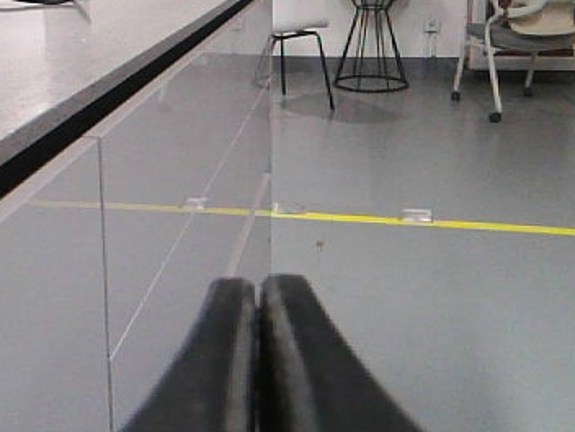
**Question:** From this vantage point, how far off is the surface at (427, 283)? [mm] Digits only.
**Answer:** 2294

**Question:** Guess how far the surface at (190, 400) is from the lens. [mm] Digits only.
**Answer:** 85

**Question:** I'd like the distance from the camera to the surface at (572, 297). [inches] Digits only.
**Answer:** 96.6

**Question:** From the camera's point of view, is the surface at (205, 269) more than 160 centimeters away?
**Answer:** No

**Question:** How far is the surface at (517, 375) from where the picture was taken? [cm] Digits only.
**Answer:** 187.3

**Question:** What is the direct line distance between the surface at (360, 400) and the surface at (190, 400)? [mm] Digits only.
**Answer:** 17

